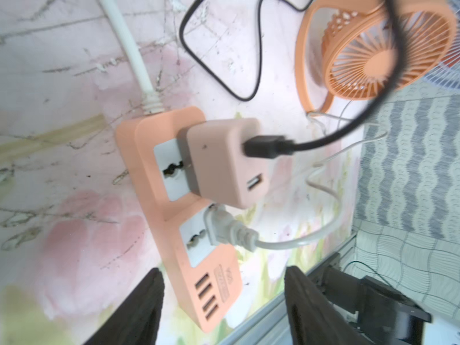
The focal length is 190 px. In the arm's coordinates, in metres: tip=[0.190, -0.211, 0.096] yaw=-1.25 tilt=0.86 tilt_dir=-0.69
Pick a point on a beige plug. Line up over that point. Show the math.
Beige plug: at (230, 179)
Where the gripper would land: (178, 249)
Offset right in the picture ≈ 0.002 m
Offset up in the picture ≈ 0.046 m
Picture right, in the arm's axes = (cos(yaw), sin(yaw)) = (cos(-1.25), sin(-1.25)) = (0.315, -0.949)
Picture up, in the arm's axes = (-sin(yaw), cos(yaw)) = (0.949, 0.315)
Move = offset right × picture right + offset up × picture up = 0.002 × (0.315, -0.949) + 0.046 × (0.949, 0.315) = (0.044, 0.013) m
Target = tip + move = (0.190, -0.211) + (0.044, 0.013) = (0.234, -0.198) m
Length of the move = √(0.044² + 0.013²) = 0.046 m
Lined up already (within 0.02 m)? 0.046 ≥ 0.02, so no
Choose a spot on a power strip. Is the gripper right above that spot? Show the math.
Power strip: at (202, 266)
Where the gripper would land: (178, 249)
Offset right in the picture ≈ 0.020 m
Offset up in the picture ≈ -0.019 m
Picture right, in the arm's axes = (cos(yaw), sin(yaw)) = (cos(-1.25), sin(-1.25)) = (0.315, -0.949)
Picture up, in the arm's axes = (-sin(yaw), cos(yaw)) = (0.949, 0.315)
Move = offset right × picture right + offset up × picture up = 0.020 × (0.315, -0.949) + (-0.019) × (0.949, 0.315) = (-0.012, -0.025) m
Target = tip + move = (0.190, -0.211) + (-0.012, -0.025) = (0.178, -0.236) m
Length of the move = √((-0.012)² + (-0.025)²) = 0.028 m
Lined up (within 0.02 m)? 0.028 ≥ 0.02, so no
